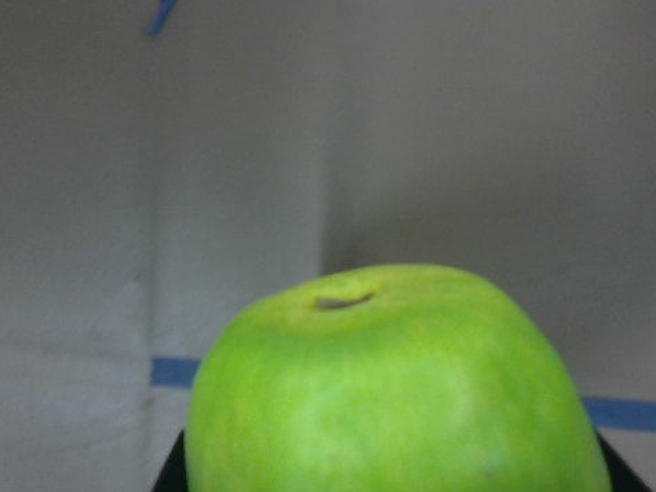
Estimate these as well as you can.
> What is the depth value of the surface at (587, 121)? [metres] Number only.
0.167
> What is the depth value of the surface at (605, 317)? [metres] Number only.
0.180
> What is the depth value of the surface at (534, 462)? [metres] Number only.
0.120
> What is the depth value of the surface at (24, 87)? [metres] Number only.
0.180
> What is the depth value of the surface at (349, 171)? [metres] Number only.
0.177
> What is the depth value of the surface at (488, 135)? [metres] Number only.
0.171
